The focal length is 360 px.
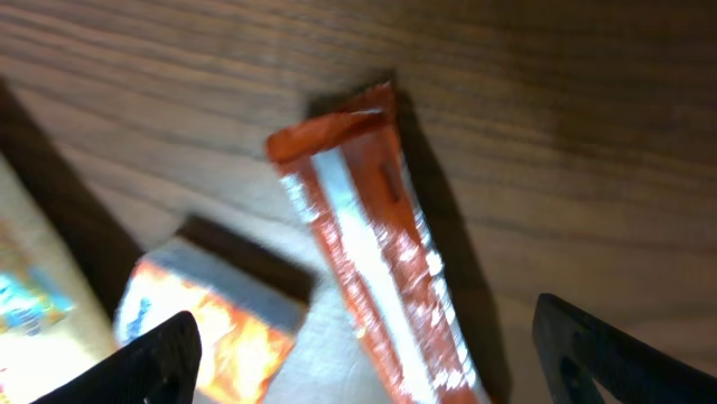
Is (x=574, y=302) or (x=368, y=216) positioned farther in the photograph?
(x=574, y=302)

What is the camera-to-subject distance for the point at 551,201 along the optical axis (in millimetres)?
143

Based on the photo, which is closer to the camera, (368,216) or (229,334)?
(368,216)

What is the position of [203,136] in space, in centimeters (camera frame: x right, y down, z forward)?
(-6.4, -2.7, 15.3)

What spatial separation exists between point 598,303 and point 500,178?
72 mm

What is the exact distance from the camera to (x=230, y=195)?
161mm

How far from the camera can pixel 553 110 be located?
0.133 meters

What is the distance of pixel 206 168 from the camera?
0.518ft

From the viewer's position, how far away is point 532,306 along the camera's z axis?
15.9 centimetres

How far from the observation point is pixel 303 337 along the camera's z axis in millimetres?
180

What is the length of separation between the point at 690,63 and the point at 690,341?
0.379 feet

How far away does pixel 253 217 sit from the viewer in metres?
0.163

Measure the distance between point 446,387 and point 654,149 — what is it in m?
0.122

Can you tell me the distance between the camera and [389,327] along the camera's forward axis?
5.67 inches

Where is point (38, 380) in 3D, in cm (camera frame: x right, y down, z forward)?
(-13.5, 7.7, 15.4)

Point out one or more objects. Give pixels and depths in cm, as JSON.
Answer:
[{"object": "bar", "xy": [372, 244], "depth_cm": 13.2}, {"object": "orange box", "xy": [207, 303], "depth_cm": 15.1}]

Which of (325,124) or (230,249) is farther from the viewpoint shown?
(230,249)

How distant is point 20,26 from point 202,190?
97 mm
